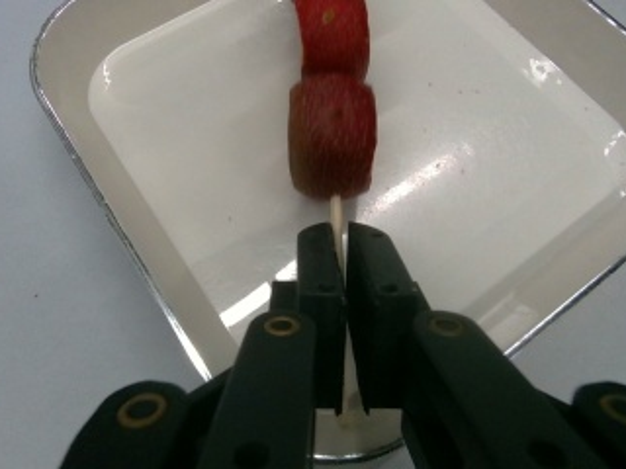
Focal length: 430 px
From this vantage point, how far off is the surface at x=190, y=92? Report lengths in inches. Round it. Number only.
5
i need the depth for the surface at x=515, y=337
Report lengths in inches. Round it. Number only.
4
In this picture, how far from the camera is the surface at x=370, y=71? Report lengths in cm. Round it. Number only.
14
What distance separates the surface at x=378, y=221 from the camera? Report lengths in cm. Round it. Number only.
12
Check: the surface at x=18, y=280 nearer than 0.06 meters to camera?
No
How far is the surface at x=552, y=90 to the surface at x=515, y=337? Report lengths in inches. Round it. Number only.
3
